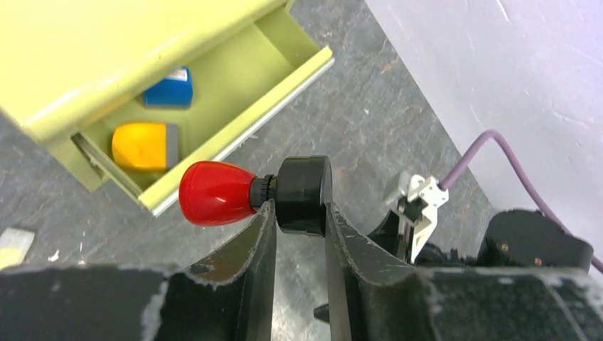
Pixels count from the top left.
The point at (286, 92) or the red-knobbed stamp near (217, 193), which one's closer? -> The red-knobbed stamp near (217, 193)
Which one is more in the foreground, the point at (317, 89) or the point at (357, 240)? -> The point at (357, 240)
Estimate how far the point at (286, 92) lies from the point at (317, 89) in the physical scene. -> About 20.2 cm
What distance is there between the point at (540, 130) and the red-knobbed stamp near (217, 193)? -> About 56.5 cm
